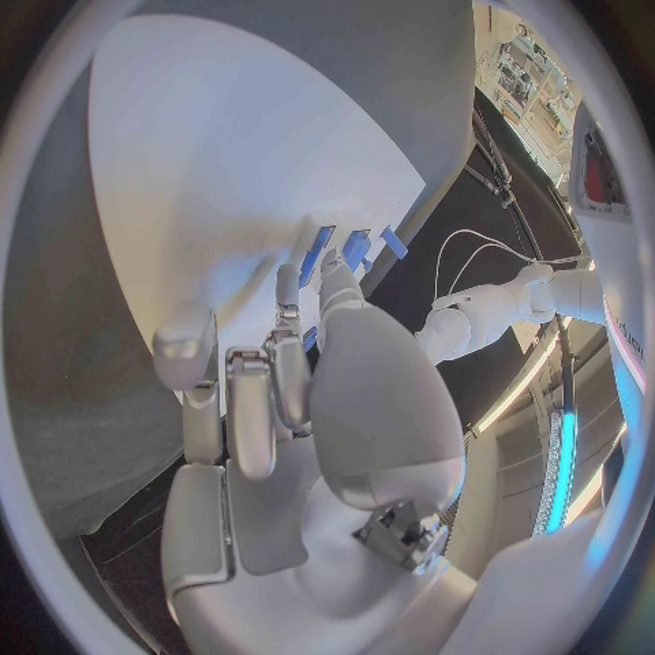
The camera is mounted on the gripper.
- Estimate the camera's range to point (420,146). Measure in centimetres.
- about 15.0 cm
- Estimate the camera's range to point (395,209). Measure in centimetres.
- about 23.2 cm
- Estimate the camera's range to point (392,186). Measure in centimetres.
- about 17.3 cm
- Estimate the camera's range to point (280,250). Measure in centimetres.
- about 12.2 cm
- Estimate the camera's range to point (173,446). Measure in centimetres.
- about 22.9 cm
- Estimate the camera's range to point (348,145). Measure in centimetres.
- about 9.2 cm
